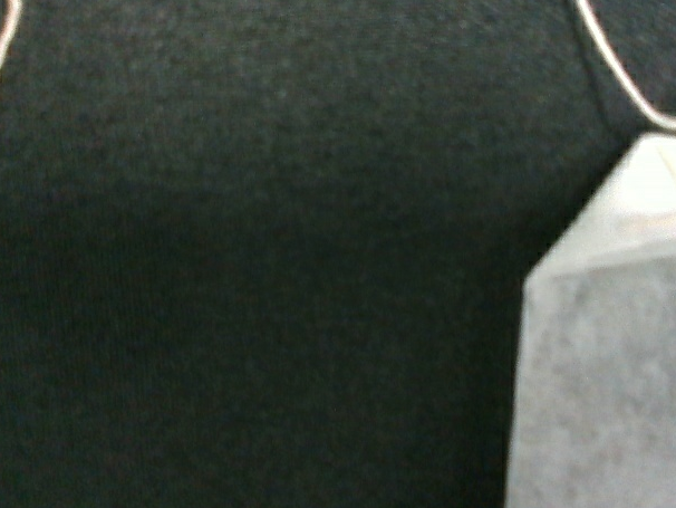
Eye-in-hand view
> At what distance from the camera does point column 443, row 482 appear? (Unit: cm) Number only.
7.0
> Judging from the image, how far is point column 418, row 89 from point column 592, row 500? (Unit: cm) Number only.
4.3
> what is distance of point column 459, row 324 to the camera
(Unit: cm) Number only.
7.0
> At what distance from the camera does point column 355, row 478 appear? (Unit: cm) Number only.
7.0
> Say the depth of point column 418, row 89. (Unit: cm) Number only.
7.0
